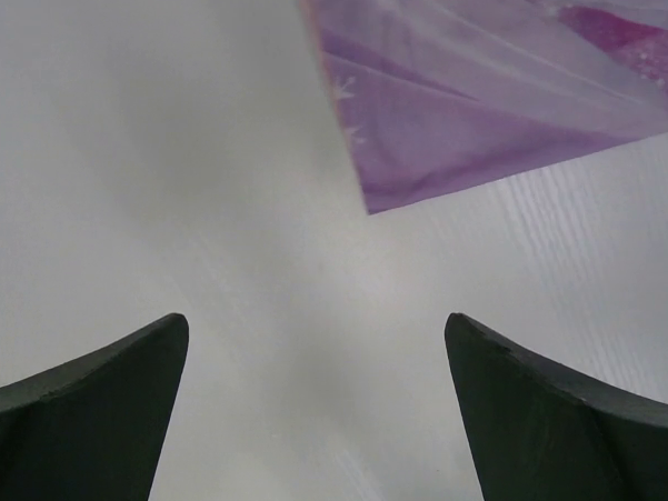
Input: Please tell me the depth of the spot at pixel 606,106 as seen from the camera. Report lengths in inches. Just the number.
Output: 8.9
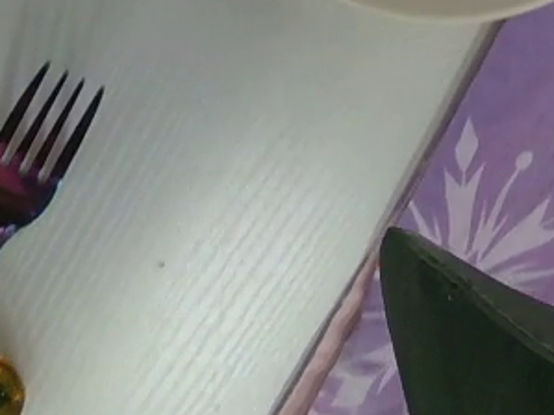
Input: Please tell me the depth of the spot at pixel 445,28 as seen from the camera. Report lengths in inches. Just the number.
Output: 10.6
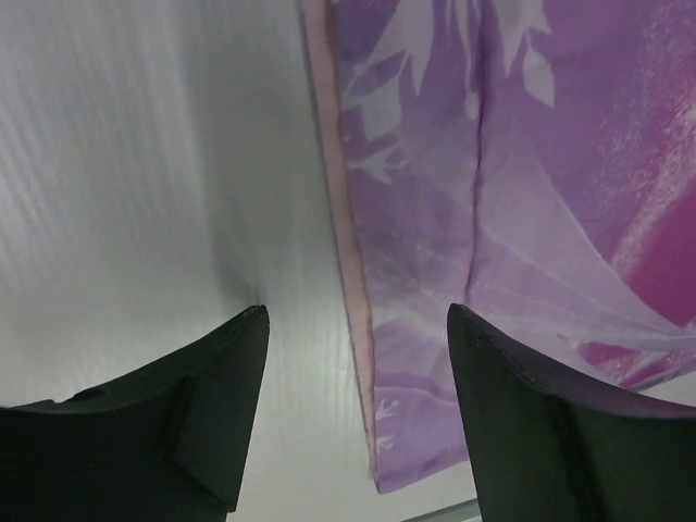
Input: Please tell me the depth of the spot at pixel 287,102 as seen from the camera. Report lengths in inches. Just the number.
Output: 4.5
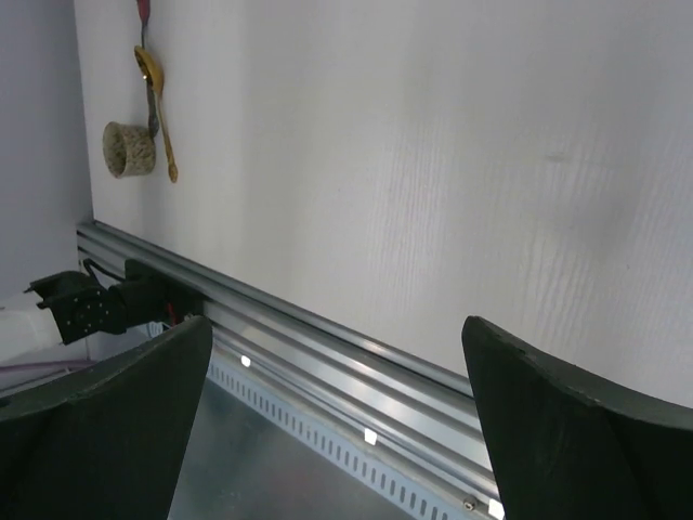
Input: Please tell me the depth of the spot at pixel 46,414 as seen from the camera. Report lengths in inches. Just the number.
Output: 2.6
